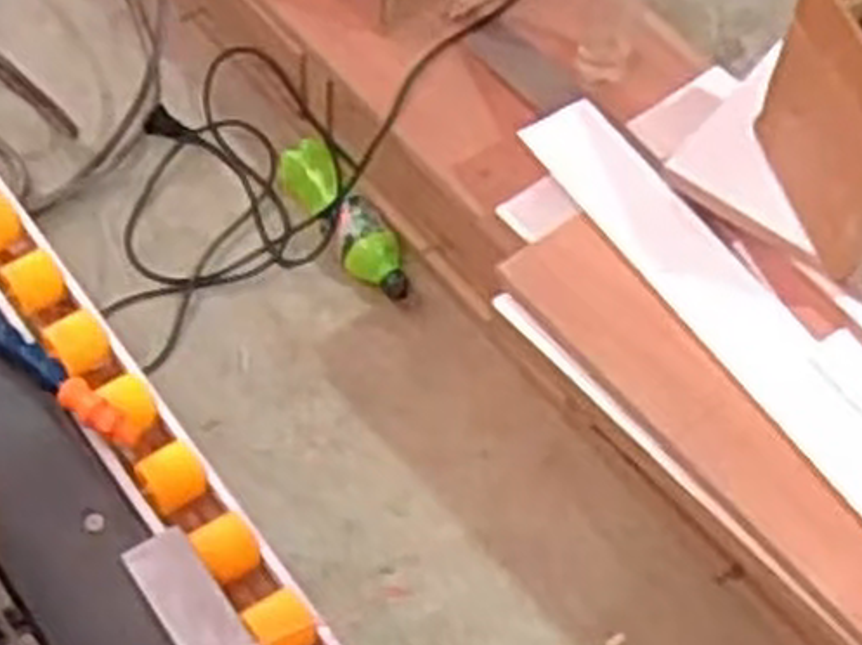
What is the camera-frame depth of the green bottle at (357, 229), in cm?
160.4
